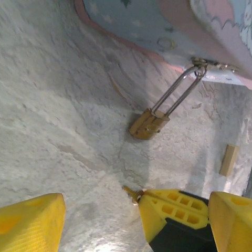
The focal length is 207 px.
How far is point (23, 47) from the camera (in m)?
0.104
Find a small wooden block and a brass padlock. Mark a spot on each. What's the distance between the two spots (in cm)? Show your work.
Small wooden block: at (229, 160), depth ≈ 38.9 cm
Brass padlock: at (148, 123), depth ≈ 16.6 cm
Gap in the image plane ≈ 18.8 cm
Depth gap = 38.9 - 16.6 = 22.3 cm
Total distance = √(gap in the image plane² + depth gap²) = √(18.8² + 22.3²) = 29.2 cm
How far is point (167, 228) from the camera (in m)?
0.149
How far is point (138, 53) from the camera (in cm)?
16.6
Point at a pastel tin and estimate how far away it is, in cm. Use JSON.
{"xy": [172, 26], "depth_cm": 9.8}
